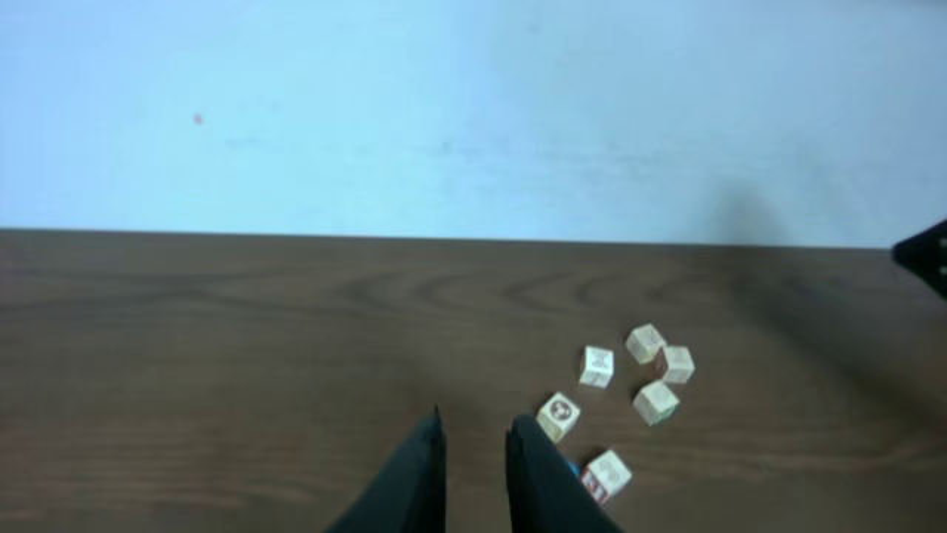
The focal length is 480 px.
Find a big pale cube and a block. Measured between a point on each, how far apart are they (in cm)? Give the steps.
Big pale cube: at (597, 357), depth ≈ 52.5 cm
Block: at (656, 400), depth ≈ 49.4 cm
Difference in the image plane ≈ 6.6 cm
Depth difference = 52.5 − 49.4 = 3.1 cm
Distance = √(difference in the image plane² + depth difference²) = √(6.6² + 3.1²) = 7.3 cm
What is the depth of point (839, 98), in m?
0.576
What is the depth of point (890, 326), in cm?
65.3
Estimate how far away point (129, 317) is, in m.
0.533
